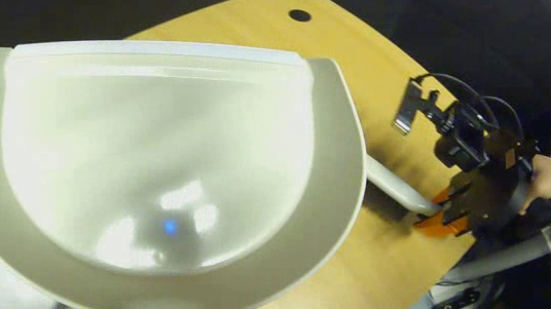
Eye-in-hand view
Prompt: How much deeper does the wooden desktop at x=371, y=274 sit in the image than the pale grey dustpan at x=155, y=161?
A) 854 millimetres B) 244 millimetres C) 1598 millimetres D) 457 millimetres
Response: B

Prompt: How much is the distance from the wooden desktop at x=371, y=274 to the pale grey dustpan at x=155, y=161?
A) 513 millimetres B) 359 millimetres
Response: B

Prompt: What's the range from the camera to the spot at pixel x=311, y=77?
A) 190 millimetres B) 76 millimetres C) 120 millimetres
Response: A

